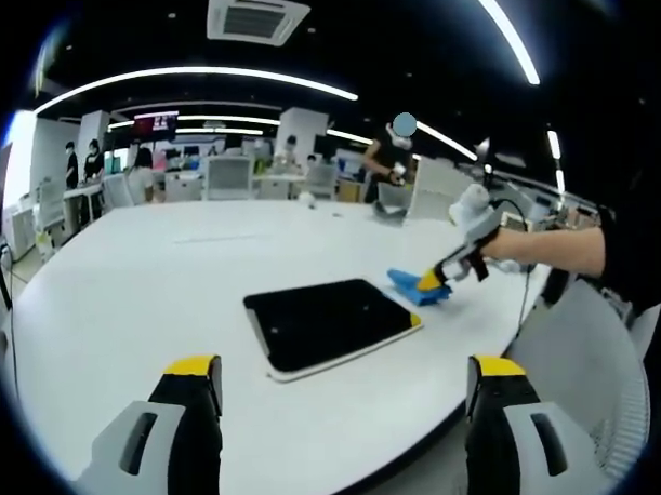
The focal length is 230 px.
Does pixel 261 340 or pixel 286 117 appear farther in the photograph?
pixel 286 117

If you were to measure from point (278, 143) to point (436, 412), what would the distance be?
580.0 centimetres

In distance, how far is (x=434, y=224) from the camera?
1.209 m

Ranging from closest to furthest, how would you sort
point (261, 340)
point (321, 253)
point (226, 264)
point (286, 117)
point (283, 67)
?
point (261, 340), point (226, 264), point (321, 253), point (283, 67), point (286, 117)

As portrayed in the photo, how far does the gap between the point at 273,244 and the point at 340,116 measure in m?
5.601

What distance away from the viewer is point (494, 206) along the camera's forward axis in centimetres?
28.6

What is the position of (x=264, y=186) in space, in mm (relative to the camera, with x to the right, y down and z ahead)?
(-870, -806, 2873)

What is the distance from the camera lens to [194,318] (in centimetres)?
26.0

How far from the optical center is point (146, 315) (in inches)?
9.30

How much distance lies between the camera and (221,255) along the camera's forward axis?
0.460m

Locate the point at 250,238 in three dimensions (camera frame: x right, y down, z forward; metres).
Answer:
(-0.215, -0.026, 0.593)

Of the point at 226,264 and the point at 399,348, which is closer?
the point at 399,348

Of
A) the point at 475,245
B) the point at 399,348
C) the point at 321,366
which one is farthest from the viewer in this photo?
the point at 475,245

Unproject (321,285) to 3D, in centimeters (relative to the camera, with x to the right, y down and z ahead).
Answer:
(-1.5, 6.6, 39.1)

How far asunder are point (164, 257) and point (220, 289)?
197 mm

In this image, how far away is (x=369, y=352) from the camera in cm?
25.4

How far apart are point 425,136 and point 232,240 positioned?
16.709 ft

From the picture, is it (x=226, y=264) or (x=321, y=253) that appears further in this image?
(x=321, y=253)

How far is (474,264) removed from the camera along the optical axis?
294 millimetres

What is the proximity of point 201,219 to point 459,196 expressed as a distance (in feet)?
5.157

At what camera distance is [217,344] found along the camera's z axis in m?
0.228

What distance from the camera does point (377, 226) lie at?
36.24 inches

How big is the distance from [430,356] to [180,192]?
285.7 centimetres
